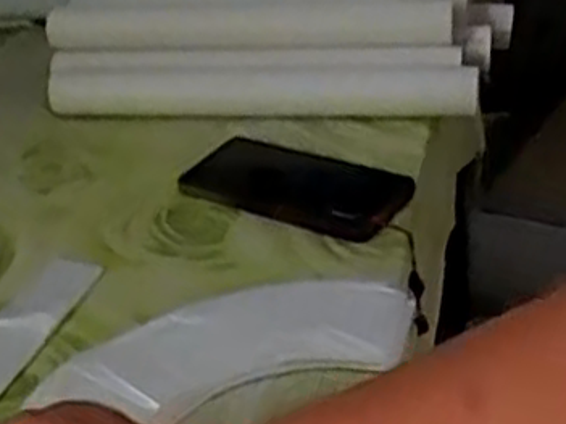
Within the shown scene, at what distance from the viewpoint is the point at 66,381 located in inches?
22.19

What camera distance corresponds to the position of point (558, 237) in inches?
46.35

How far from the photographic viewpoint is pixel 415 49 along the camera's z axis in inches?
32.93

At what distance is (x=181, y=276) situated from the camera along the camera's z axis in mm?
668

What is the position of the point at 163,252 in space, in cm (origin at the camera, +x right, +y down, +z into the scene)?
(-8.3, 2.8, 70.0)

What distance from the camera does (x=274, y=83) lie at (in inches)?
32.90

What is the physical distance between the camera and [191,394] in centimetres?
56.5

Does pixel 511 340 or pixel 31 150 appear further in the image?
pixel 31 150

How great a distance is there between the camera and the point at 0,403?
0.577m

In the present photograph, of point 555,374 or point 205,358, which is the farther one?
point 205,358

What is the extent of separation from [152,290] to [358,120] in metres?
0.254

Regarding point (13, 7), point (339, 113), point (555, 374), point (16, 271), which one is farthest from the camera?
point (13, 7)

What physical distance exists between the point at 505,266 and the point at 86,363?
75.8 cm

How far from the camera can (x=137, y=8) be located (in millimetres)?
872

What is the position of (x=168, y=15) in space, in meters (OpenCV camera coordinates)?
(-0.098, -0.168, 0.870)

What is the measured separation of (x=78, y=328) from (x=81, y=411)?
0.663 ft

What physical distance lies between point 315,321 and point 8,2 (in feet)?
2.028

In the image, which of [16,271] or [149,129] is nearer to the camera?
[16,271]

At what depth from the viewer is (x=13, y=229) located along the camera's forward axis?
2.377 feet

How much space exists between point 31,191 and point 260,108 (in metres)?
0.197

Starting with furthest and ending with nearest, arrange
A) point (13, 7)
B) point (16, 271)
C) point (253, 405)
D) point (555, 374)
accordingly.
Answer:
1. point (13, 7)
2. point (16, 271)
3. point (253, 405)
4. point (555, 374)

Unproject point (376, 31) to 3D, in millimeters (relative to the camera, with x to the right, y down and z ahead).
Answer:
(76, -148, 837)

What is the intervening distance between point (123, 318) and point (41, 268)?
0.079 metres
